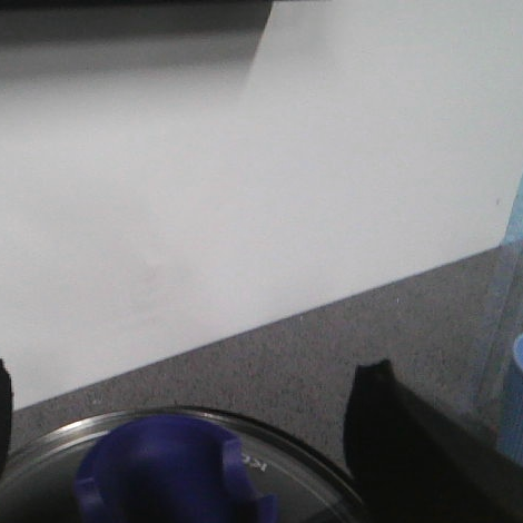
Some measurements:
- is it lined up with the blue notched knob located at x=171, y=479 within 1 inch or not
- no
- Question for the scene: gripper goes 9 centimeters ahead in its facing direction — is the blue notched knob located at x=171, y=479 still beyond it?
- no
